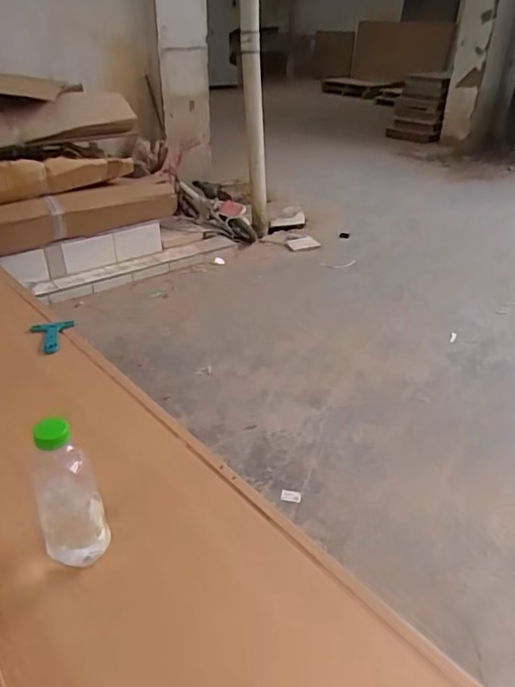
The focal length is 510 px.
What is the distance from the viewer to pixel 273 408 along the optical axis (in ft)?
6.01

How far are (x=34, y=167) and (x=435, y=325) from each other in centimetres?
192.4

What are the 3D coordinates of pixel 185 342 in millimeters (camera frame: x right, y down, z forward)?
(-323, -4, 2317)

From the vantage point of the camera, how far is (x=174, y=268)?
9.214ft

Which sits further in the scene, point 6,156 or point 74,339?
point 6,156

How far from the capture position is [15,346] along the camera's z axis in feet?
3.80

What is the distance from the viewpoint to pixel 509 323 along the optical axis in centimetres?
231.9

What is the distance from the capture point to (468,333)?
2.30 m

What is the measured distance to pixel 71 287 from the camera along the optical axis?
8.304 ft

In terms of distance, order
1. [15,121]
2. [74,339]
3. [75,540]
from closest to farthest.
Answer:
1. [75,540]
2. [74,339]
3. [15,121]

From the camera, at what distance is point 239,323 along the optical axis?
2449mm

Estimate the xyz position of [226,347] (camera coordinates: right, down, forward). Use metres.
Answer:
(-0.141, 0.016, 2.315)

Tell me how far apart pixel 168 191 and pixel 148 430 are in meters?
2.17

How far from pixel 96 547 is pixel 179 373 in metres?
1.41

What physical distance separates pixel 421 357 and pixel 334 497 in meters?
0.91

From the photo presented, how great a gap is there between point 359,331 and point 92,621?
6.141 feet

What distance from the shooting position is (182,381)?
6.708ft

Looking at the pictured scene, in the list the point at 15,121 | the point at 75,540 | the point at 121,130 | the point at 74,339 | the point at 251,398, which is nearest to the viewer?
the point at 75,540

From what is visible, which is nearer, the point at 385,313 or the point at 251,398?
the point at 251,398

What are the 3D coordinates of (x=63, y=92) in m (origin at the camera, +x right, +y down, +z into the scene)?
(-0.824, -1.071, 2.185)

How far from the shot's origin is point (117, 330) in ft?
7.74

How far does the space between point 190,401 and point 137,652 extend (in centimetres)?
134.6

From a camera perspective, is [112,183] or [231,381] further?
[112,183]
